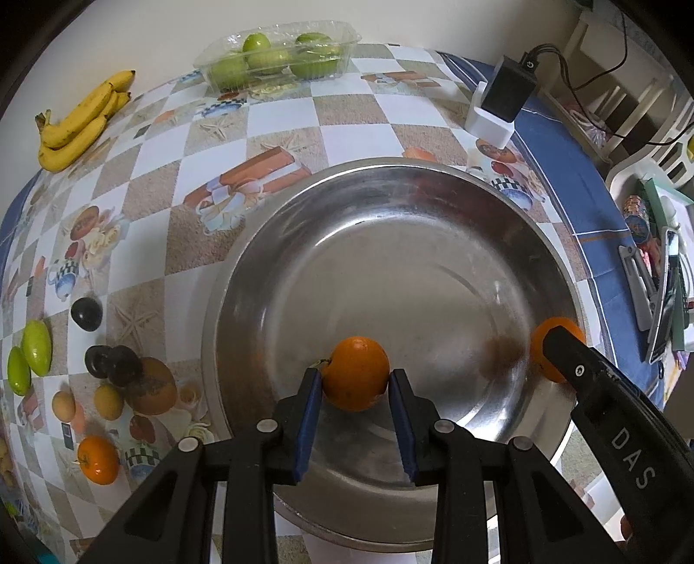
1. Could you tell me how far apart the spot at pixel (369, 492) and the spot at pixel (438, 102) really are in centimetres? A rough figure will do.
37 cm.
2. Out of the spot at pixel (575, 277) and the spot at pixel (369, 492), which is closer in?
The spot at pixel (369, 492).
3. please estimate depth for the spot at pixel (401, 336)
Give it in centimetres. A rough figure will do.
16 cm.
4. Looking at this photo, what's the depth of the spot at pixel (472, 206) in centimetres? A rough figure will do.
17 cm.
